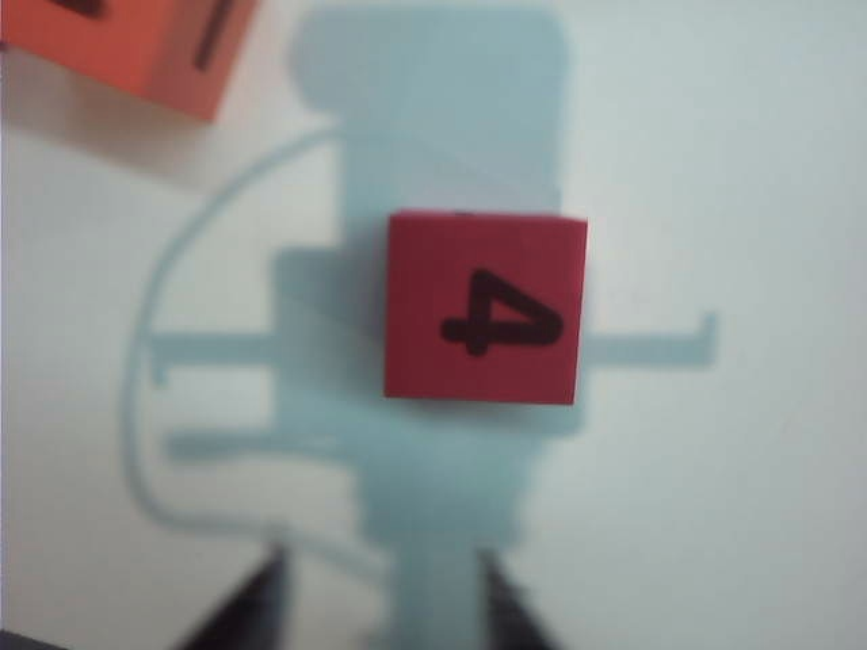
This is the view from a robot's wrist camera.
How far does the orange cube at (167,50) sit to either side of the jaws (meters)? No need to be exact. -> From here, 0.06m left.
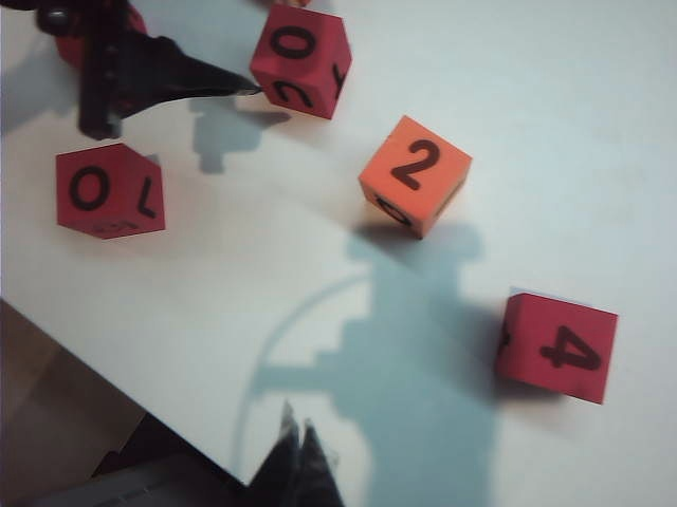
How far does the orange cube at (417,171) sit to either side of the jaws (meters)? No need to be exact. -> From here, 0.05m right.
